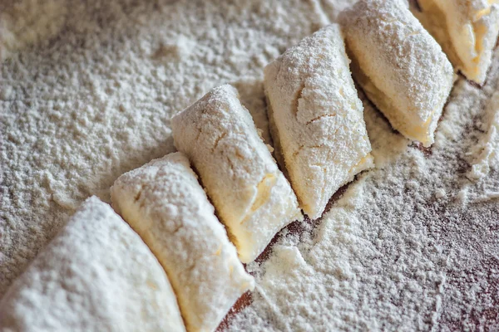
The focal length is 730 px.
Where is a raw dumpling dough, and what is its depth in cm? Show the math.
Location: (316, 118)
Opposite edges: (309, 36), (319, 216)
Size in the image = √((319 - 309)² + (216 - 36)²) = 180 px
True size ≈ 3.6 cm
Distance from the camera = focal length × true size / size in the image = 730 × 3.6 / 180 = 14.6 cm
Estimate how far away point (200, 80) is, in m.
0.165
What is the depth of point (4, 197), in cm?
15.1
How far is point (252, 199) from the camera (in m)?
0.137
